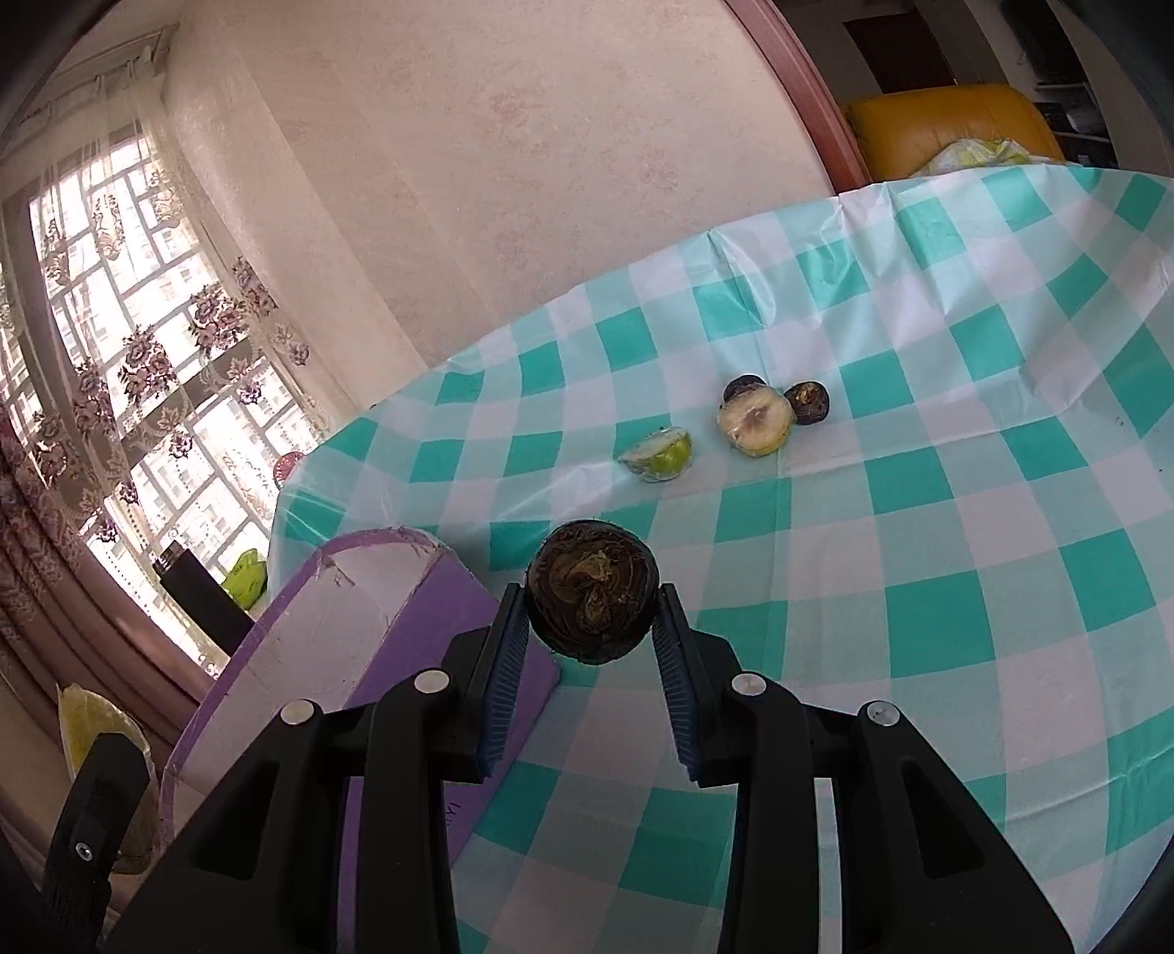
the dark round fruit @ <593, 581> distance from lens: 0.112 m
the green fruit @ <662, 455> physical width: 0.056 m
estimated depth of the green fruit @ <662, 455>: 0.371 m
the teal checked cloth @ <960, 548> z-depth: 0.189 m
